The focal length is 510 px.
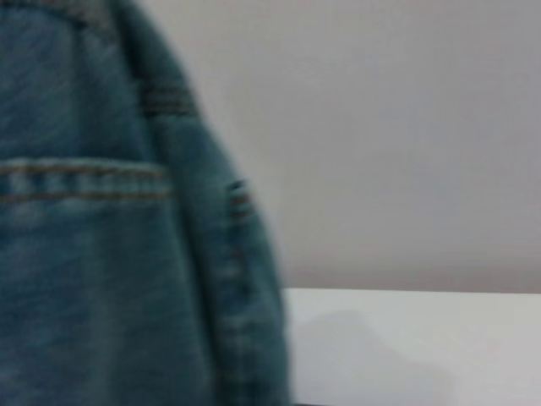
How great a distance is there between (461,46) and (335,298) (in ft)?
0.690

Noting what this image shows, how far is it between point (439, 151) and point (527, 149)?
54 mm

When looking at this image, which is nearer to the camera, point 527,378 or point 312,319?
point 527,378

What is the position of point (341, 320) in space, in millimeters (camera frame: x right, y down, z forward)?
(49, 86, 383)

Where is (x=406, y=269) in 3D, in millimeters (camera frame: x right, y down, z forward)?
(105, 53, 415)

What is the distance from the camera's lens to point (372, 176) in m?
0.389

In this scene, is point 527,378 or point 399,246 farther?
point 399,246

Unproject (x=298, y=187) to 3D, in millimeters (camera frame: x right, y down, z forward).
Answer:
(18, -14, 419)

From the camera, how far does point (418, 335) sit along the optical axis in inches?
13.49

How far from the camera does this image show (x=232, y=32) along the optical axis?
38.0 centimetres

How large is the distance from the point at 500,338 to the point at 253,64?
0.830 feet

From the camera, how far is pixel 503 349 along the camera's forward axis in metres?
0.310

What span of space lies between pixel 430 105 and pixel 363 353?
0.564 feet

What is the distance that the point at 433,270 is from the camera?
40.5 centimetres

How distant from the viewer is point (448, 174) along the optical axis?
0.365 m

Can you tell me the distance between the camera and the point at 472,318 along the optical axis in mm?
348

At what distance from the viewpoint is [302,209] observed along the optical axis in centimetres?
42.8

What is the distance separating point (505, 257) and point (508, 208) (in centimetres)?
3.9

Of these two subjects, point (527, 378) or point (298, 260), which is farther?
point (298, 260)

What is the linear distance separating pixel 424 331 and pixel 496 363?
53 mm

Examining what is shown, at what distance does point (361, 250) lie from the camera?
1.390 ft
